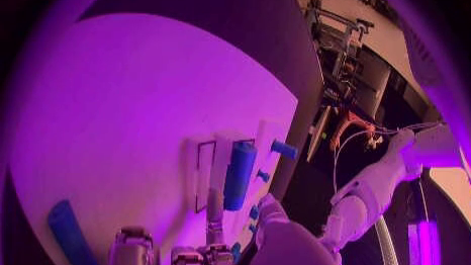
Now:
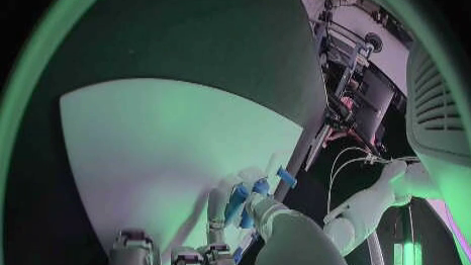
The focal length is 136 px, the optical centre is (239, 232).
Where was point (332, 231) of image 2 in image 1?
[340, 212]
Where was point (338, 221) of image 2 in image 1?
[346, 200]
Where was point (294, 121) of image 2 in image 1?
[288, 88]
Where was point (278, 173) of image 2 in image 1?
[274, 146]
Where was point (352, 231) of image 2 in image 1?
[363, 209]
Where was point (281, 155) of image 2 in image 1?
[277, 124]
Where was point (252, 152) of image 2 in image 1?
[231, 106]
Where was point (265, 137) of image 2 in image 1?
[247, 90]
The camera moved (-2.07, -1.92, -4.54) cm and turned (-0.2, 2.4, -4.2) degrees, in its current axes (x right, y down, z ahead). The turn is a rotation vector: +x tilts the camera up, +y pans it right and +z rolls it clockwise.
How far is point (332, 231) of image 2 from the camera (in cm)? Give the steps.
Match in image 1: (340, 212)
Lens distortion: too large to triangulate
Estimated depth ≈ 31.1 cm
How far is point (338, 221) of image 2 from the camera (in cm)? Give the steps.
Match in image 1: (346, 200)
Lens distortion: too large to triangulate
Estimated depth ≈ 30.8 cm
